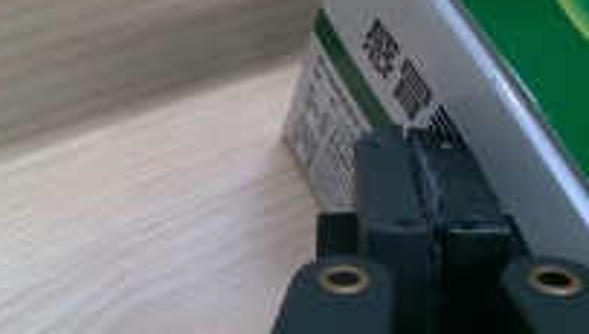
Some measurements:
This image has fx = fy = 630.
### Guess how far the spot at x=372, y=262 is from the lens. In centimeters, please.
7.2 cm or so.

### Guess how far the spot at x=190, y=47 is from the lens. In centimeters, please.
17.0 cm or so.

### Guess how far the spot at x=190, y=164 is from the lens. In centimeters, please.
15.3 cm or so.

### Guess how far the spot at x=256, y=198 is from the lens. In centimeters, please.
15.1 cm or so.

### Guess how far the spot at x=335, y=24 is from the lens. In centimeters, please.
10.8 cm or so.

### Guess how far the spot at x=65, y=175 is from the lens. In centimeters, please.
14.7 cm or so.

